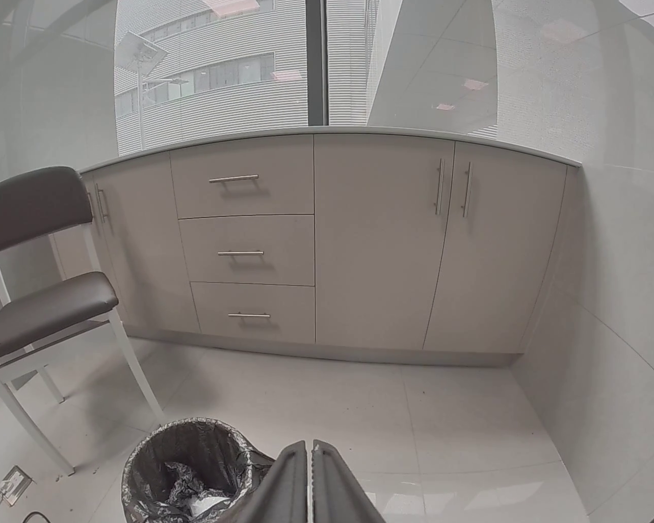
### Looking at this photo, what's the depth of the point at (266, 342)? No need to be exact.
38 inches

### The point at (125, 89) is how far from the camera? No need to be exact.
46 inches

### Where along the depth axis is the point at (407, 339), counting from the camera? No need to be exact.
34 inches

